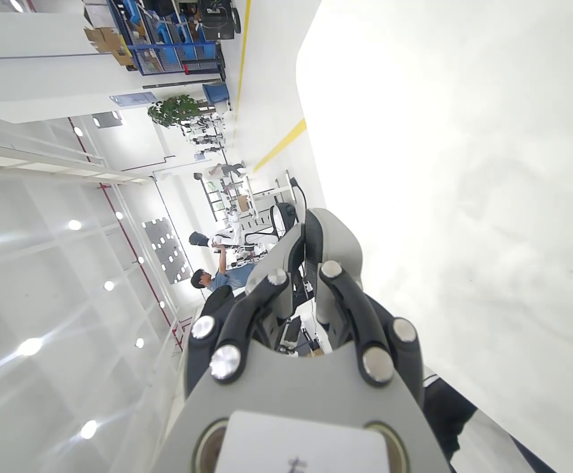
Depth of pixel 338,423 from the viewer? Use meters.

0.048 meters

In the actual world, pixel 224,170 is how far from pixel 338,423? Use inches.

249.5 inches

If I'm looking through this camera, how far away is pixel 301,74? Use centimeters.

41.1 centimeters

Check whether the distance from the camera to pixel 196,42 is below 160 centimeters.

No

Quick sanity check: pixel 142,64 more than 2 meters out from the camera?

Yes

